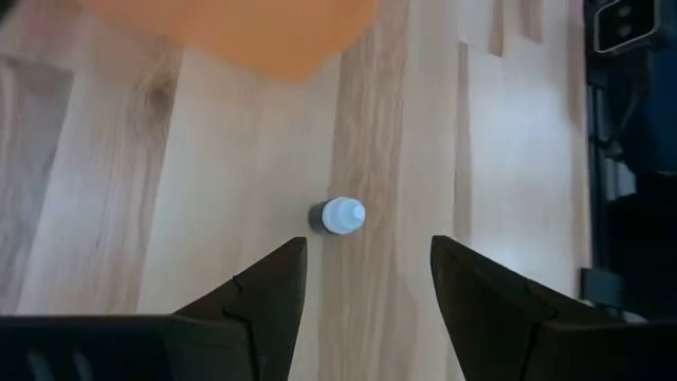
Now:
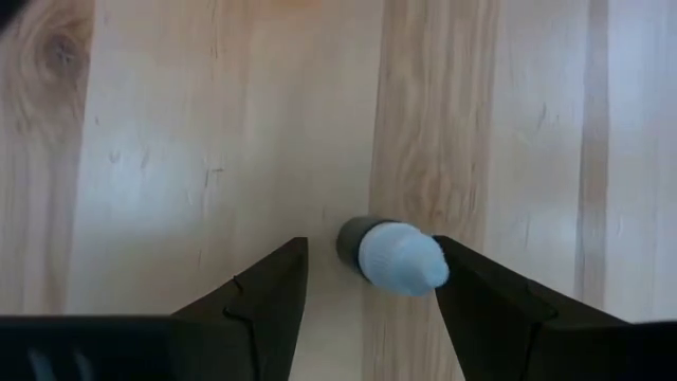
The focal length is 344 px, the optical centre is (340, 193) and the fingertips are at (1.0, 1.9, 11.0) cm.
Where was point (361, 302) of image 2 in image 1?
[321, 247]
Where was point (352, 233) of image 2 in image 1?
[317, 208]
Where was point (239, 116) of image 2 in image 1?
[254, 142]
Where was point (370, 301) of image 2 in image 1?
[327, 248]
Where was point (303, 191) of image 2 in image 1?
[288, 187]
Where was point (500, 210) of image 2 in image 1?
[406, 203]
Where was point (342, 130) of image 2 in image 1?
[312, 153]
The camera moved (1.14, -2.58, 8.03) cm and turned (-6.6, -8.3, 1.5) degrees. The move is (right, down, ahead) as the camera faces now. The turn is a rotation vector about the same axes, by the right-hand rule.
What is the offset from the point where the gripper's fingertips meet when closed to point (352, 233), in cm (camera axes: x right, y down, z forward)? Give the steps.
In image 1: (317, 208)
Lens distortion: small
With the camera's turn undone = (317, 208) rotated by (6.6, 8.3, -1.5) degrees = (367, 168)
Parallax in y = 168 - 233 = -65 px
Pixels from centre = 168 - 193 = -25 px
Depth = (focal length * move down - pixels from centre * move ahead) / parallax = (344 * (-2.58) - (-25) * 8.03) / (-65) = (-887.52 - (-200.75)) / (-65) = -686.77 / (-65) = 10.6 cm
Right of the camera = (x - centre x) * depth / focal length = (352 - 340) * 10.6 / 344 = 0.4 cm
Down from the camera = (y - centre y) * depth / focal length = (233 - 193) * 10.6 / 344 = 1.2 cm
Offset = (right, down, depth) - fingertips = (0.4, 1.2, 10.6) - (1.0, 1.9, 11.0) = (-0.6, -0.7, -0.4) cm
Would the fingertips close on that exact spot? yes
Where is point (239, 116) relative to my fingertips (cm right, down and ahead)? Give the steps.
In image 1: (254, 142)
Lens distortion: small
With the camera's turn undone = (254, 142) rotated by (6.6, 8.3, -1.5) degrees = (302, 104)
Parallax in x = 302 - 239 = 63 px
Pixels from centre = 302 - 340 = -38 px
Depth = (focal length * move right - pixels from centre * move ahead) / parallax = (344 * 1.14 - (-38) * 8.03) / 63 = (392.16 - (-305.14)) / 63 = 697.3 / 63 = 11.1 cm
Right of the camera = (x - centre x) * depth / focal length = (239 - 340) * 11.1 / 344 = -3.3 cm
Down from the camera = (y - centre y) * depth / focal length = (116 - 193) * 11.1 / 344 = -2.5 cm
Offset = (right, down, depth) - fingertips = (-3.3, -2.5, 11.1) - (1.0, 1.9, 11.0) = (-4.3, -4.4, 0.1) cm
Would the fingertips close on that exact spot? no
